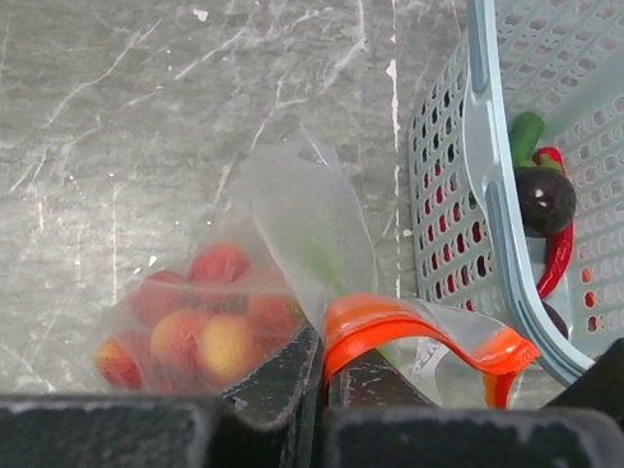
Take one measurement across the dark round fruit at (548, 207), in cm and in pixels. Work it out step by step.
Real size ≈ 5.6 cm
Edges: (542, 167), (553, 234)
Size in pixels = √((553 - 542)² + (234 - 167)²) = 68 px
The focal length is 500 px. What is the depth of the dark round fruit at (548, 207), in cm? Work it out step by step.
Depth = focal length · real size / size in pixels = 500 · 5.6 / 68 = 41.2 cm
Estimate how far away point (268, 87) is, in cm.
42.8
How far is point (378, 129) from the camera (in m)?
0.452
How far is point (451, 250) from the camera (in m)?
0.344
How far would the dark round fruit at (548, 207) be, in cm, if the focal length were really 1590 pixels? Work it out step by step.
Depth = focal length · real size / size in pixels = 1590 · 5.6 / 68 = 130.9 cm
